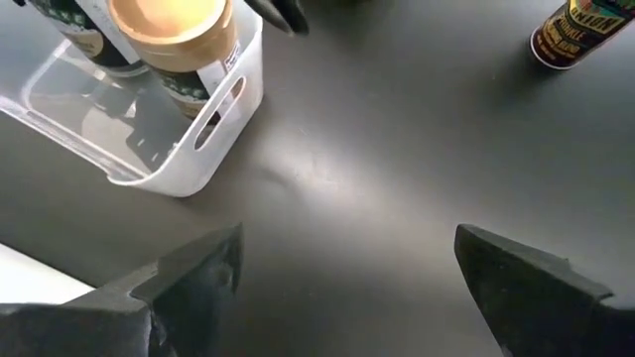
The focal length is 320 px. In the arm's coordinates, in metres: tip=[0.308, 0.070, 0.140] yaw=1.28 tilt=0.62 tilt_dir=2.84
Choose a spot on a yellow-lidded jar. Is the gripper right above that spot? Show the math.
Yellow-lidded jar: at (574, 29)
Where the gripper would land: (332, 252)
Error right in the picture ~ 0.201 m
Error up in the picture ~ 0.180 m
Picture right, in the arm's axes = (cos(yaw), sin(yaw)) = (cos(1.28), sin(1.28)) = (0.287, 0.958)
Picture up, in the arm's axes = (-sin(yaw), cos(yaw)) = (-0.958, 0.287)
Move = error right * picture right + error up * picture up = 0.201 * (0.287, 0.958) + 0.180 * (-0.958, 0.287) = (-0.115, 0.244) m
New position = tip + move = (0.308, 0.070) + (-0.115, 0.244) = (0.193, 0.314) m
Length of the move = sqrt((-0.115)**2 + 0.244**2) = 0.270 m
Lined up (within 0.02 m)? 0.270 >= 0.02, so no
